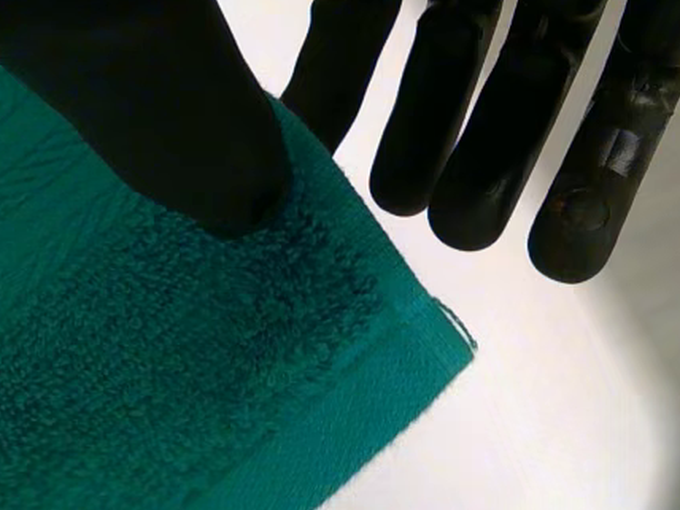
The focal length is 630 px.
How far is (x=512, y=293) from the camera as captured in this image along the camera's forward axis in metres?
0.533

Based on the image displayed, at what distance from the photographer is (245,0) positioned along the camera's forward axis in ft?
1.445

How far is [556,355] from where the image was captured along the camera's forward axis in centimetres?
54.2

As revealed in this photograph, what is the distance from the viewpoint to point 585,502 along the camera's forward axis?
47.0cm

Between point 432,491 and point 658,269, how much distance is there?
1.029 feet

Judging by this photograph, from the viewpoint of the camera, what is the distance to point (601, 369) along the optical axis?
0.590 meters

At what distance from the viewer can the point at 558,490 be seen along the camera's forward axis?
1.485ft

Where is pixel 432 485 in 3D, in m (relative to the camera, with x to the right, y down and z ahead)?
(0.054, 0.134, 0.360)

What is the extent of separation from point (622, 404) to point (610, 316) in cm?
9.0

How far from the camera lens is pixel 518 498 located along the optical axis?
0.412 meters

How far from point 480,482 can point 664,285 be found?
0.272 metres

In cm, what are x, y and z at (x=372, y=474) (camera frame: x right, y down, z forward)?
(1.8, 11.7, 33.3)

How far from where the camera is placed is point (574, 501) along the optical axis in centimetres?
46.0

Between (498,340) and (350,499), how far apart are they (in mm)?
213

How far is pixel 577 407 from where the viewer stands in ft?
1.734

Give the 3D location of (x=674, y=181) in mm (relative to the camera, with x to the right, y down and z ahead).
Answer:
(280, -61, 507)
